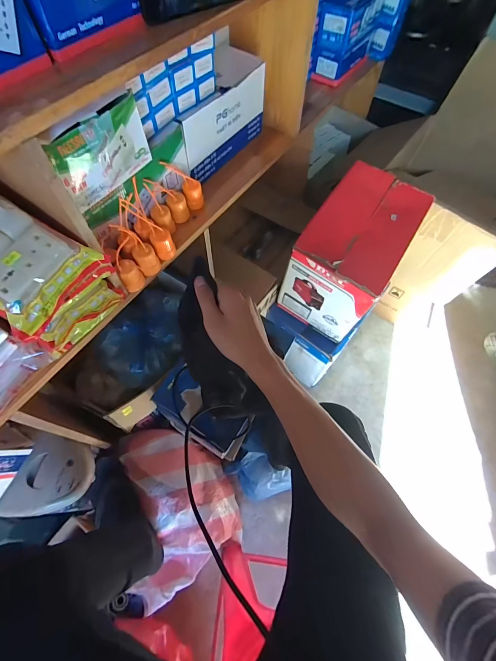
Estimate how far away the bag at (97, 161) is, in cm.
46.4
